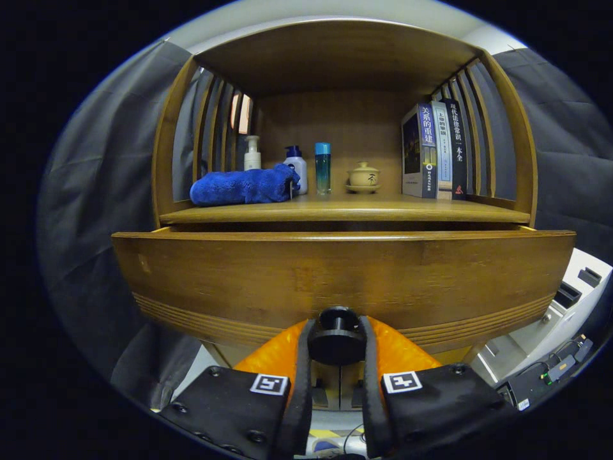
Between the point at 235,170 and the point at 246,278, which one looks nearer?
the point at 246,278

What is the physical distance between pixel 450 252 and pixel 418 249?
0.089 ft

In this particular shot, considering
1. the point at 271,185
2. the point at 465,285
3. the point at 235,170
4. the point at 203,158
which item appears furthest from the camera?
the point at 235,170

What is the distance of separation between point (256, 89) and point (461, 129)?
22.39 inches

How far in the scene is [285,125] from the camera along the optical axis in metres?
0.541

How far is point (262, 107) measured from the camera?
1.773 ft

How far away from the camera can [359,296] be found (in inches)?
5.92

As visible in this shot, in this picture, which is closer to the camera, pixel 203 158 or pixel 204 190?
pixel 204 190

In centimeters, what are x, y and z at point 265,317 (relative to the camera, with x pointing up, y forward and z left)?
(-9.1, 17.0, 4.1)

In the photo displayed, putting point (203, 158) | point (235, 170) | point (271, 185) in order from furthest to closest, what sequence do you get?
point (235, 170) > point (203, 158) > point (271, 185)

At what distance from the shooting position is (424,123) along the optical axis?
31.9 centimetres

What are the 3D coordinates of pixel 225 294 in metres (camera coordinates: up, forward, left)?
(-0.067, 0.172, 0.078)

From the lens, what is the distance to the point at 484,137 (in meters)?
0.230

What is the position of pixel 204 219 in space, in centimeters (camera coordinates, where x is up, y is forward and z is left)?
(1.6, 24.0, 13.3)

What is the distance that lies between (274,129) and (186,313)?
0.582 m

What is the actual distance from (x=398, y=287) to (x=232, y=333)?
0.170m

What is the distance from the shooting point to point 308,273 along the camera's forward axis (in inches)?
6.02

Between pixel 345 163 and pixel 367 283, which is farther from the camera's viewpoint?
pixel 345 163

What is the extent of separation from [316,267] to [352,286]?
0.033 meters

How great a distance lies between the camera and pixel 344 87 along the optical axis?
18.08 inches

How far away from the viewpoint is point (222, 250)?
0.160 meters

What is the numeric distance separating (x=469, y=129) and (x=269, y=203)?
1.434ft

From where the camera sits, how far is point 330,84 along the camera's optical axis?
444 millimetres
